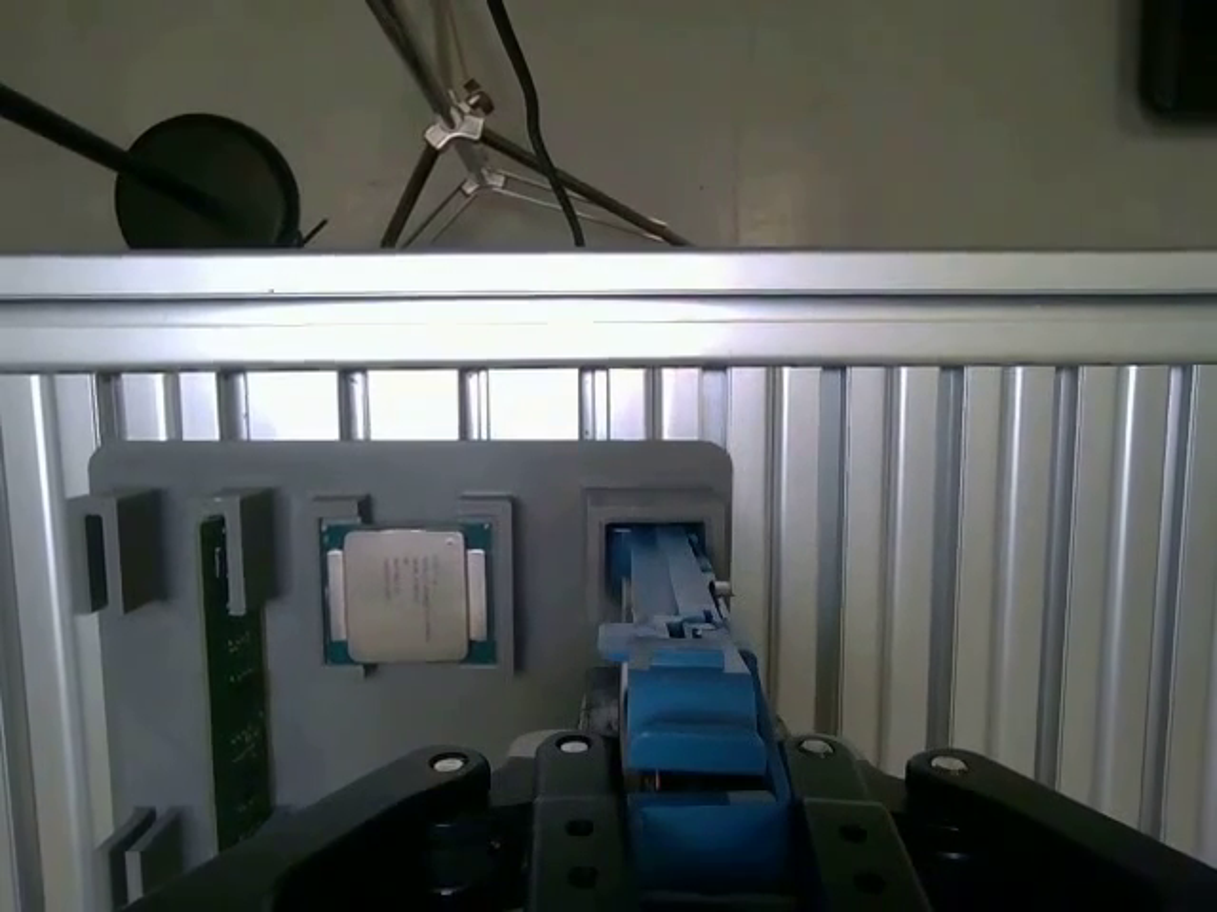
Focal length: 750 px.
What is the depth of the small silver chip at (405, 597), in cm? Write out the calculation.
Actual size ≈ 4.1 cm
Opposite edges: (404, 531), (407, 660)
Size in the image = sqrt((407 - 404)^2 + (660 - 531)^2) = 129 px
Distance from the camera = focal length * actual size / size in the image = 750 * 4.1 / 129 = 23.8 cm
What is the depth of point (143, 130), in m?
1.019
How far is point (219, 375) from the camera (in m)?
0.242
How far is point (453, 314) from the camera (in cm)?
24.2
